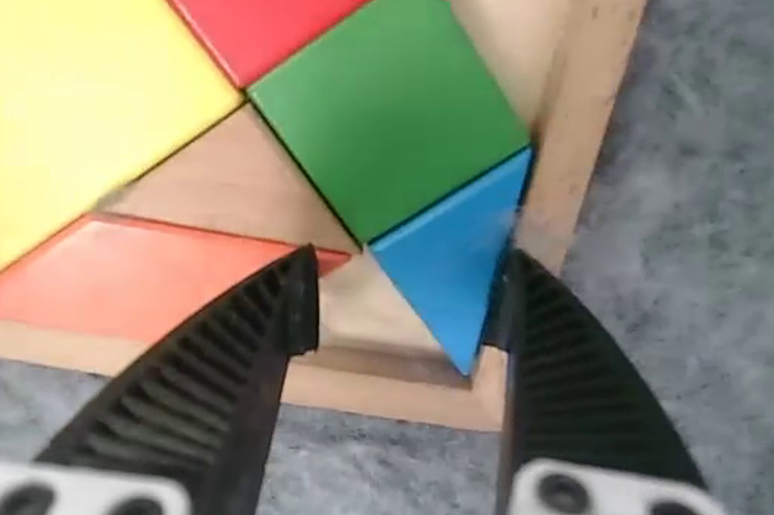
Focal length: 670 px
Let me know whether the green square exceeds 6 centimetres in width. nope
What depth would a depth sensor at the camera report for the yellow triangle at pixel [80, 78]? 12.5 centimetres
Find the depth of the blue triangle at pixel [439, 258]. 13.0 centimetres
